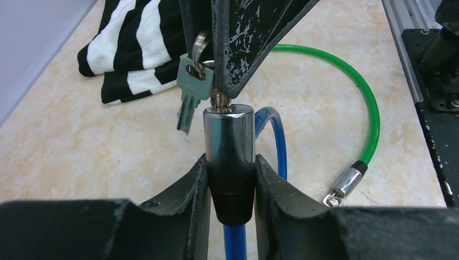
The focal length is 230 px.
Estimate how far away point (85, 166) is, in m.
0.36
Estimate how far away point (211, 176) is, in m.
0.11
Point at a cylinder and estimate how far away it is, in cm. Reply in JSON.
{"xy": [230, 125], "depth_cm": 10.2}
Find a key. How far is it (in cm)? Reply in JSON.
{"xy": [196, 86], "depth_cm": 10.3}
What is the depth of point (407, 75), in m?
0.41
